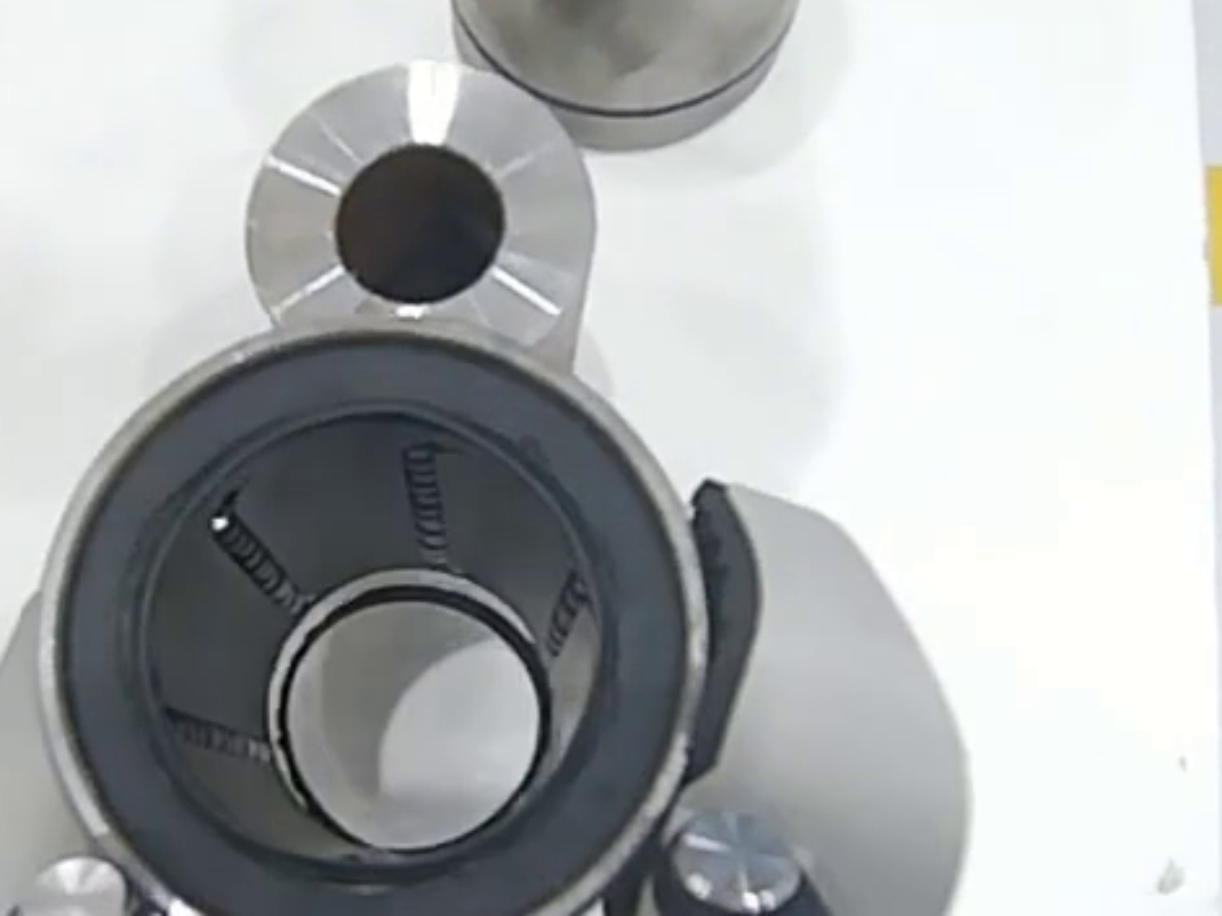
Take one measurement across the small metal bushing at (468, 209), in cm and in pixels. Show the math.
True size: about 3.7 cm
Endpoints: (254, 180), (593, 226)
Size in the image = sqrt((593 - 254)^2 + (226 - 180)^2) = 342 px
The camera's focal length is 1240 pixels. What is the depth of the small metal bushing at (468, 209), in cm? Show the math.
Depth = focal length * true size / size in the image = 1240 * 3.7 / 342 = 13.4 cm
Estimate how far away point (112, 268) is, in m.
0.188
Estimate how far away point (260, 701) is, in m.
0.122
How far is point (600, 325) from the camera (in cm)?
18.0
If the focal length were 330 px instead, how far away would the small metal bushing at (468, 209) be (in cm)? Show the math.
Depth = focal length * true size / size in the image = 330 * 3.7 / 342 = 3.6 cm
